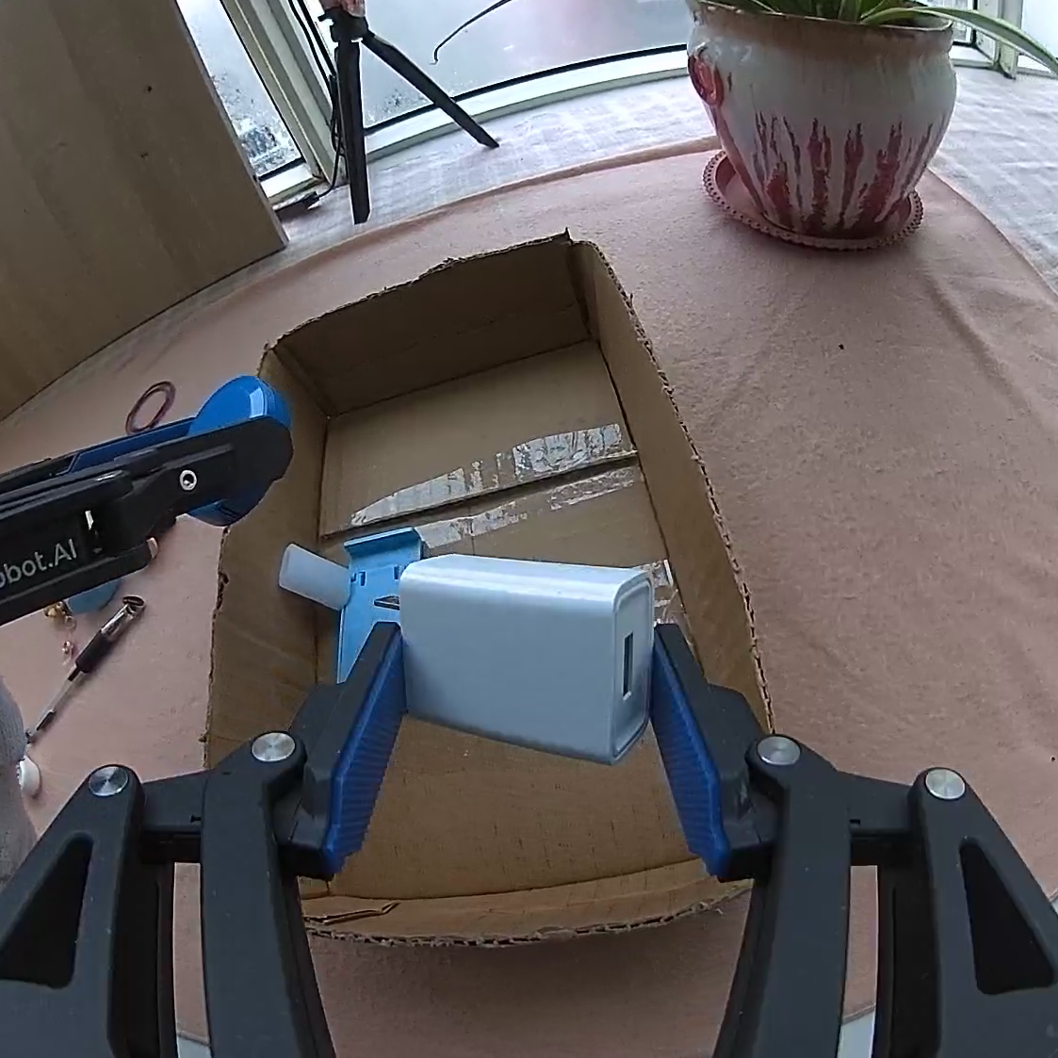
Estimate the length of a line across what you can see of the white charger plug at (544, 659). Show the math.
Physical span ≈ 4.7 cm
Endpoints: (405, 648), (650, 668)
Span in pixels = √((650 − 405)² + (668 − 648)²) = 246 px
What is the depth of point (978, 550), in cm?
18.5
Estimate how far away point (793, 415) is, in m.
0.242
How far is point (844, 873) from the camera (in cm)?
4.9
